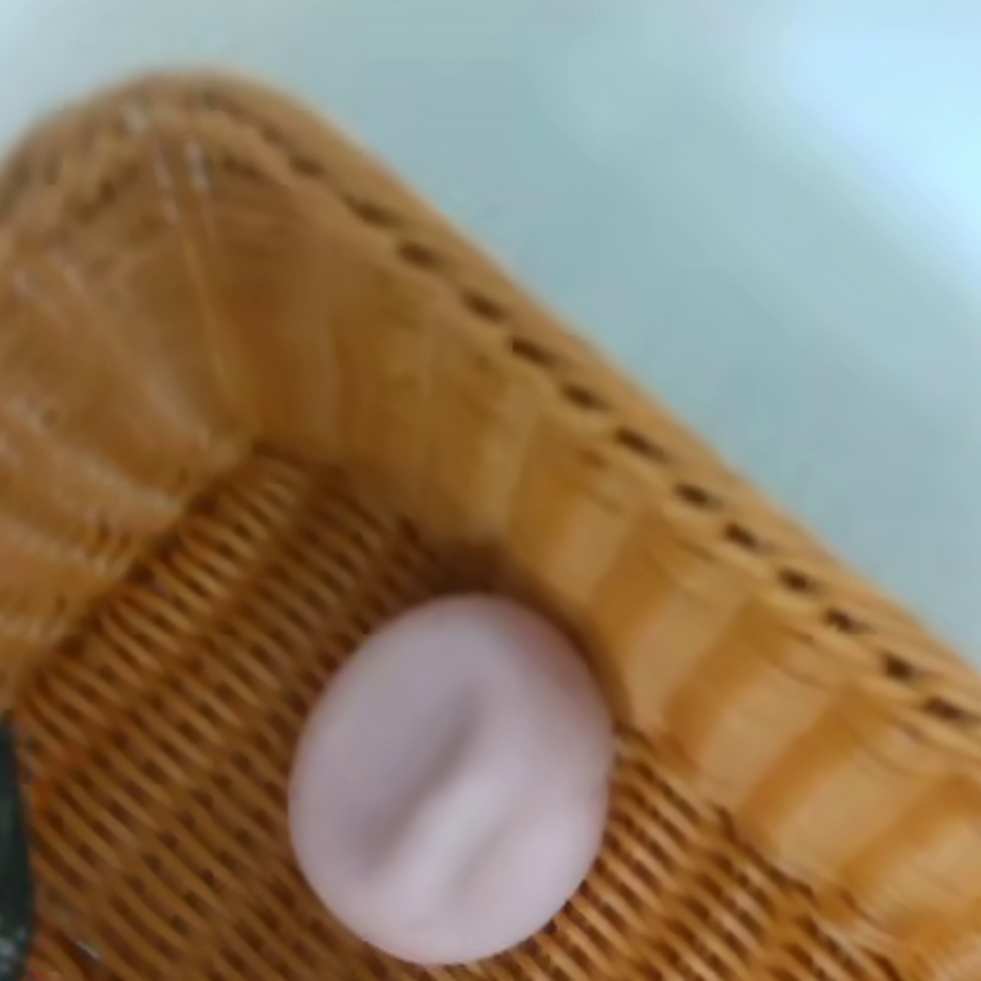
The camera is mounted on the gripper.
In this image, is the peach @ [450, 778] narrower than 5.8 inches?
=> yes
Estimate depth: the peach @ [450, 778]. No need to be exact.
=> 11 inches
